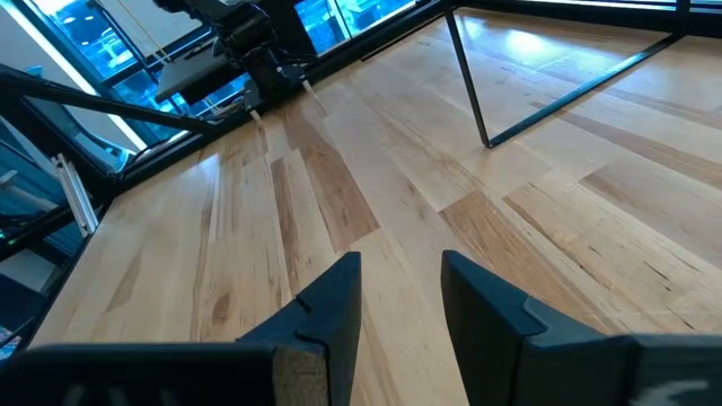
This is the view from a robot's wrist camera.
Distance of pixel (320, 64) from the lens in meters? Digits only. 0.686
How much depth separates pixel (635, 124) from pixel (172, 81) in meters? Digits only. 0.739
Does the camera see pixel (517, 226) from a shorter distance than pixel (325, 300)? True or false? False
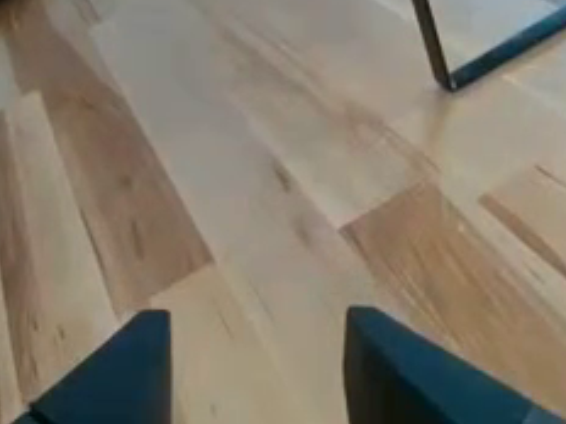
Distance of pixel (23, 181) from the lens in meters? Digits only. 0.401
Does the camera see pixel (274, 227) from a shorter distance than pixel (469, 13)? True or false? True
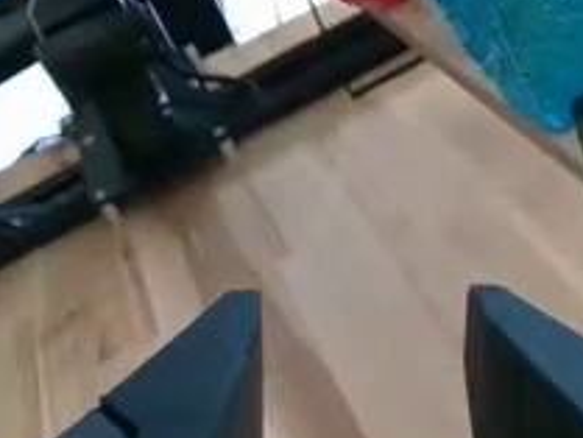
Distance of pixel (511, 12) from the lens in meters? Digits only. 0.311
Does the camera see pixel (428, 227) from a shorter distance than pixel (199, 124)? True or false? True
